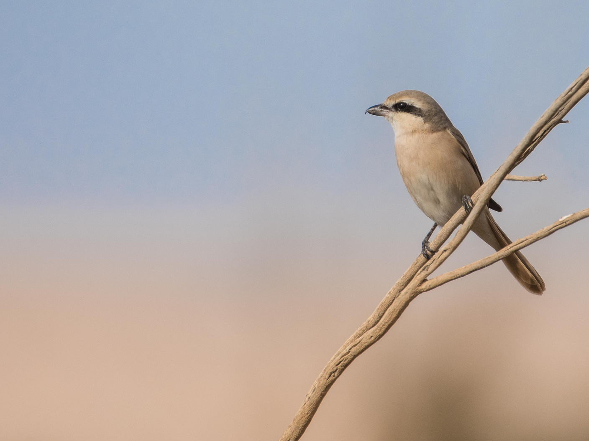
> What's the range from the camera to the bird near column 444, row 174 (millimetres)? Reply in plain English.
The bird near column 444, row 174 appears at a camera distance of 449 mm.
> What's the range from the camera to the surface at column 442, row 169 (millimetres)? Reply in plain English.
The surface at column 442, row 169 appears at a camera distance of 449 mm.
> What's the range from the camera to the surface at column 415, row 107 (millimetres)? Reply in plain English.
The surface at column 415, row 107 appears at a camera distance of 466 mm.
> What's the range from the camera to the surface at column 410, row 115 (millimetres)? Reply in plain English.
The surface at column 410, row 115 appears at a camera distance of 469 mm.
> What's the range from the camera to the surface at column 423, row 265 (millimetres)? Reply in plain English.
The surface at column 423, row 265 appears at a camera distance of 274 mm.
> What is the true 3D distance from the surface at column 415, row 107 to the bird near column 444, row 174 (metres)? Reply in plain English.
The straight-line distance between the surface at column 415, row 107 and the bird near column 444, row 174 is 0.051 m.
